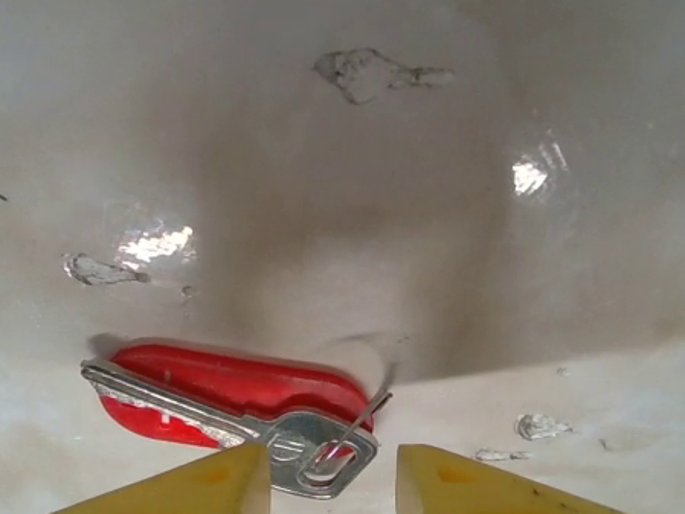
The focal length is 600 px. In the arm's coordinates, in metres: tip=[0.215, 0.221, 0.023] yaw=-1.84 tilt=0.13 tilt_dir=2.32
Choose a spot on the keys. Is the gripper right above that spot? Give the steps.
Keys: at (231, 389)
Spot straight below the gripper: (338, 403)
Gap right in the image: about -0.019 m
Gap up in the image: about 0.002 m
Image right, in the arm's axes = (cos(yaw), sin(yaw)) = (cos(-1.84), sin(-1.84)) = (-0.266, -0.964)
Image up, in the arm's axes = (-sin(yaw), cos(yaw)) = (0.964, -0.266)
Move = gap right * image right + gap up * image up = -0.019 * (-0.266, -0.964) + 0.002 * (0.964, -0.266) = (0.007, 0.018) m
Target = tip + move = (0.215, 0.221) + (0.007, 0.018) = (0.222, 0.239) m
Length of the move = sqrt(0.007^2 + 0.018^2) = 0.019 m
Lined up (within 0.02 m)? 0.019 < 0.02, so yes
